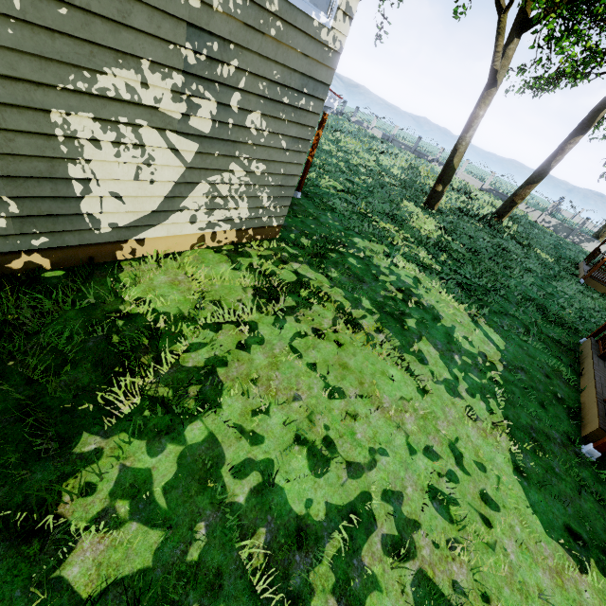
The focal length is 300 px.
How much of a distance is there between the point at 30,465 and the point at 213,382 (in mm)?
1825

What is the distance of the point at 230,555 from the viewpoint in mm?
2697

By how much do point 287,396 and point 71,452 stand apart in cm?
238

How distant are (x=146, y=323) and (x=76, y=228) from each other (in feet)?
5.79

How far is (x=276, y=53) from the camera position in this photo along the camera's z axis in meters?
4.72

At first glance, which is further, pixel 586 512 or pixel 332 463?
pixel 586 512

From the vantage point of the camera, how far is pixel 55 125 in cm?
346

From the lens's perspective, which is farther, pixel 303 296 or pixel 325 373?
pixel 303 296

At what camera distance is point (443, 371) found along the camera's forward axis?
19.4 ft

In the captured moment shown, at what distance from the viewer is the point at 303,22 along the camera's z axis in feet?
15.4

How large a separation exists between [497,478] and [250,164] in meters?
6.54

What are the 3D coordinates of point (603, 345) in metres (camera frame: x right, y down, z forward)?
(8.46, 1.19, 8.52)

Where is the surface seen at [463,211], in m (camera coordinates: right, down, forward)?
(10.33, -5.88, 19.50)

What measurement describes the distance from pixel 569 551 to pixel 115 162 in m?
7.88

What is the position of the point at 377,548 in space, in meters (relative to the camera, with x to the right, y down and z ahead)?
(0.77, 2.55, 3.15)

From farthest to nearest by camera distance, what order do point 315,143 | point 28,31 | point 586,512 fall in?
point 315,143 > point 586,512 > point 28,31

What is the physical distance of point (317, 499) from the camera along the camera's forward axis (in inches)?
130

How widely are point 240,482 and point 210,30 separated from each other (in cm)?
548

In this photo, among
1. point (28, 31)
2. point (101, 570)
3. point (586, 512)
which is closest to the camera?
point (101, 570)

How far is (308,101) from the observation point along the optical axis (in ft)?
18.8

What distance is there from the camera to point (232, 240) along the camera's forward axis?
22.0ft

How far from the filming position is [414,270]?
30.4ft
